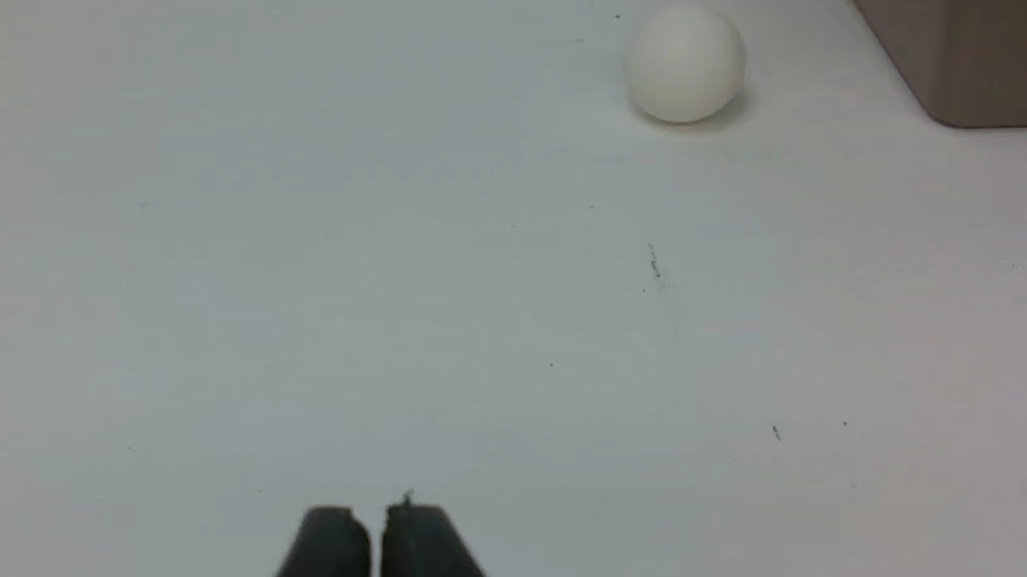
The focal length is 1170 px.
Question: Tell me how far into the scene the ball sits, measured from the camera.
A) 0.118 m
B) 0.737 m
C) 0.400 m
D) 0.217 m
Answer: C)

Question: The ball: how wide?
A) 0.021 m
B) 0.040 m
Answer: B)

